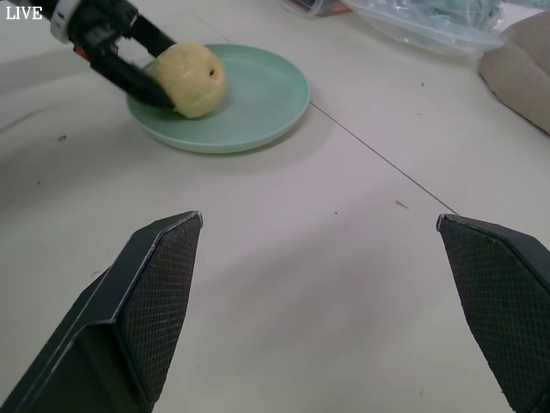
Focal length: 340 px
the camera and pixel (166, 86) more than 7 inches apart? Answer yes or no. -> yes
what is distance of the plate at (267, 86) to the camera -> It's 15.8 inches away.
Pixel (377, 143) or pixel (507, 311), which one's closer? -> Pixel (507, 311) is the nearer one.
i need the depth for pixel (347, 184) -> 12.5 inches, roughly.
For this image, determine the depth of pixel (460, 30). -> The camera is 18.3 inches from pixel (460, 30).
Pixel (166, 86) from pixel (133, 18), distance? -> About 2.7 inches.
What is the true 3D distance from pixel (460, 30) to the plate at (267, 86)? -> Looks like 11.4 inches.
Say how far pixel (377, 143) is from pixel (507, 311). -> Best guess: 12.1 inches.
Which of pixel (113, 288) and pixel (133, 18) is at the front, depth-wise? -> I'd say pixel (113, 288).
